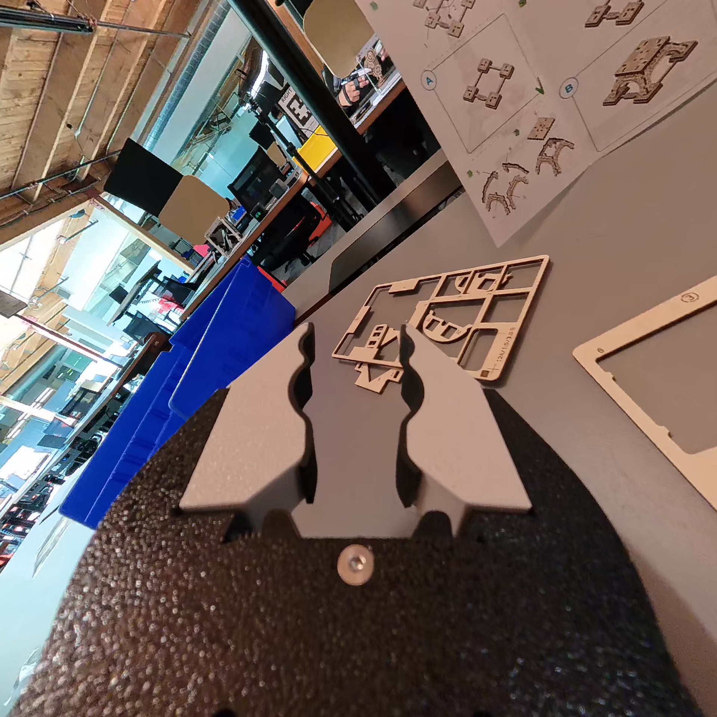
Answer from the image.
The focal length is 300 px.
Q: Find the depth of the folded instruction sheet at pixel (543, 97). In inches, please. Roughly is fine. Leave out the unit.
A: 7
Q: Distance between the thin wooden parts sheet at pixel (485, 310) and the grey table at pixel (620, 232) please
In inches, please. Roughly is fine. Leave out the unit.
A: 3
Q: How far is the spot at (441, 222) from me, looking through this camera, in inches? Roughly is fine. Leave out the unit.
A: 12
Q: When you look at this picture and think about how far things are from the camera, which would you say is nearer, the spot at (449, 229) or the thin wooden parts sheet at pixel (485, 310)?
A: thin wooden parts sheet at pixel (485, 310)
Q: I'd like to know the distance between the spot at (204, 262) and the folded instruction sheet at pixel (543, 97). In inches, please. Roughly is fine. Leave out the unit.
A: 167
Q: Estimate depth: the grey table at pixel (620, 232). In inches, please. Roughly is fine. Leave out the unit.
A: 6
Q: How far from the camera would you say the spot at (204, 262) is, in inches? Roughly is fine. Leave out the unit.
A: 148
